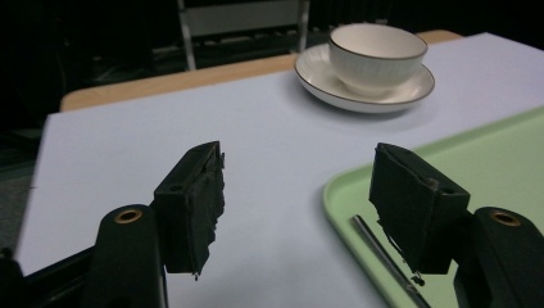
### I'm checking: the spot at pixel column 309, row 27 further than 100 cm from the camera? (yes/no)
Yes

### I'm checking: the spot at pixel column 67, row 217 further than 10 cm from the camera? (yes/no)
Yes

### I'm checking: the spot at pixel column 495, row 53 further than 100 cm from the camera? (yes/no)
No

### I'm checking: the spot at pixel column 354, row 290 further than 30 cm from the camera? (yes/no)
No

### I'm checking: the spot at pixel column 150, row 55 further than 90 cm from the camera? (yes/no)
Yes

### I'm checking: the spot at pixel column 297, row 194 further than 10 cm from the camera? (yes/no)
Yes

